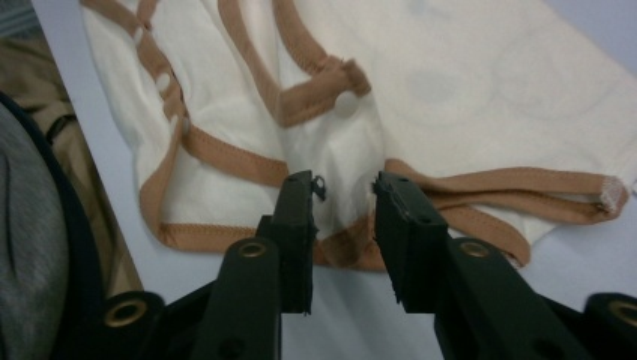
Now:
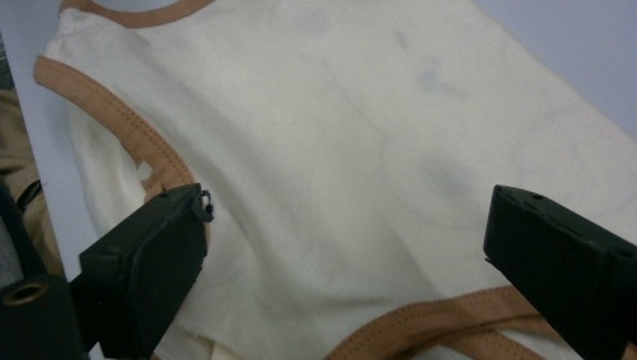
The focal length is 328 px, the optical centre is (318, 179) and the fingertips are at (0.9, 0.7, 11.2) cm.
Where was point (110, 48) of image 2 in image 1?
out of view
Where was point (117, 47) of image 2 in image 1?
out of view
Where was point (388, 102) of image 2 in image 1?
[379, 25]
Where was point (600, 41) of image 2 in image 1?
out of view
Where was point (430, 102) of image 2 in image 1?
[418, 24]
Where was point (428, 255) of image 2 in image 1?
[414, 148]
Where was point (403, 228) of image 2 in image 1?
[391, 127]
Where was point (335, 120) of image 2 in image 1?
[332, 41]
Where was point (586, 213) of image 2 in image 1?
[556, 115]
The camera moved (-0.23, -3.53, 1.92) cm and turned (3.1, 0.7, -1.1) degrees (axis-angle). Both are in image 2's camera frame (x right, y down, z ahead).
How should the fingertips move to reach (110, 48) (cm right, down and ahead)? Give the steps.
In image 1: out of view, so can't triangulate
Depth ≈ 15.7 cm
Right of the camera ≈ -10.1 cm
Down from the camera ≈ -6.4 cm
Offset = (right, down, depth) − fingertips = (-10.1, -6.4, 15.7) − (0.9, 0.7, 11.2) = (-11.0, -7.1, 4.5) cm
Would closing now pinch that exact spot? no
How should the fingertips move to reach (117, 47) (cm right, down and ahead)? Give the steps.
In image 1: out of view, so can't triangulate
Depth ≈ 16.0 cm
Right of the camera = (x − centre x) × depth / focal length = (117 − 318) × 16.0 / 328 = -9.8 cm
Down from the camera = (y − centre y) × depth / focal length = (47 − 179) × 16.0 / 328 = -6.4 cm
Offset = (right, down, depth) − fingertips = (-9.8, -6.4, 16.0) − (0.9, 0.7, 11.2) = (-10.7, -7.1, 4.8) cm
Would closing now pinch that exact spot? no
